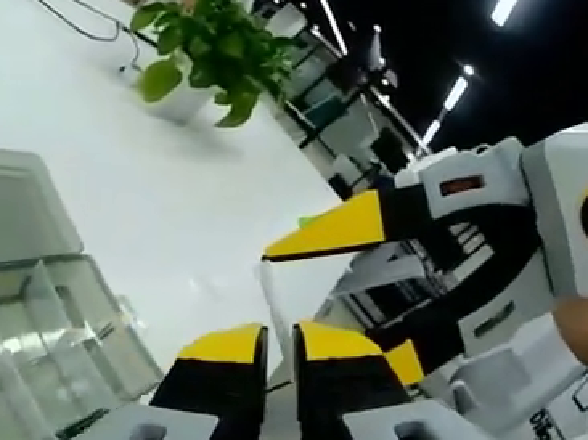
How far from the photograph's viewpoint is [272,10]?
4.827m

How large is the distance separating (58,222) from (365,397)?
0.277 meters

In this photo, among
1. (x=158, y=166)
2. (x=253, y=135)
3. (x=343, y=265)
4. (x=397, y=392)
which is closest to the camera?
(x=397, y=392)

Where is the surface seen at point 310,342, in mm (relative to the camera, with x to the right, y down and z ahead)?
(5, 36, 95)

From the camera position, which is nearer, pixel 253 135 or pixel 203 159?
pixel 203 159

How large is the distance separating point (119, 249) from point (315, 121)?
1.693 m

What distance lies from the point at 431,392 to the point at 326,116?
176.5cm

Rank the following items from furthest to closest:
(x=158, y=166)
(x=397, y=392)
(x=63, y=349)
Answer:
(x=158, y=166), (x=63, y=349), (x=397, y=392)

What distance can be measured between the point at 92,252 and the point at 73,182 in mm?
92

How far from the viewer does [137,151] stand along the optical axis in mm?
475

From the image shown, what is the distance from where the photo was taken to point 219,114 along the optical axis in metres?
0.989

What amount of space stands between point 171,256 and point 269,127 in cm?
120.4

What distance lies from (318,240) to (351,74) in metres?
2.056

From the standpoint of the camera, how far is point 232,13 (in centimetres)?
55.8

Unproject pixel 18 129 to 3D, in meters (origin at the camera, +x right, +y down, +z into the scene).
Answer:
(-0.307, -0.090, 0.275)

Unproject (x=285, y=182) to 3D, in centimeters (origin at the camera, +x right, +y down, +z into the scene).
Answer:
(-2.8, -12.2, 108.9)

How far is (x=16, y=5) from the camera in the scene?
0.357 meters

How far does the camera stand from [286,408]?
32.1 cm

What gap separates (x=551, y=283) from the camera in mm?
132

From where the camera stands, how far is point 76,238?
24.0cm

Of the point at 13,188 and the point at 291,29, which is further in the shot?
the point at 291,29

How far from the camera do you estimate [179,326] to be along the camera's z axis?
0.331 m
